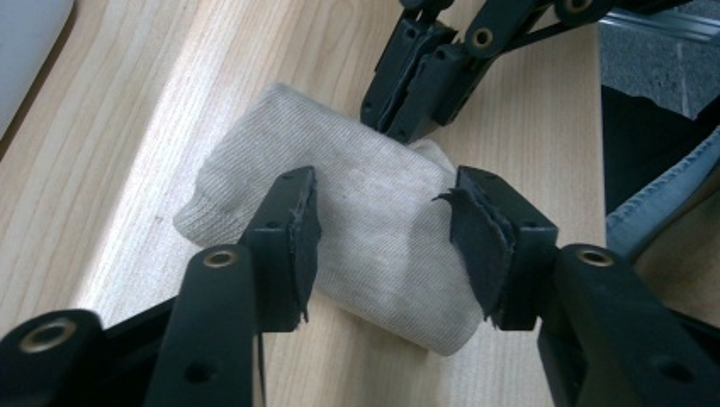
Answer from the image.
### I need the actual distance from the folded beige cloth at pixel (357, 229) to pixel (153, 133), not the on-screen one.
A) 9.1 cm
B) 4.9 cm
A

### What distance is there between pixel (123, 128) and pixel (403, 346)?
A) 12.9 cm
B) 8.2 cm
A

### At what distance from the camera does pixel (90, 217) appear?
A) 12.6 cm
B) 3.3 cm
C) 6.5 cm
D) 1.7 cm
A

### By what amount is pixel (664, 226) deeper than the folded beige cloth at pixel (357, 229)?
A) 20.9 cm
B) 3.3 cm
C) 6.1 cm
D) 11.3 cm
D

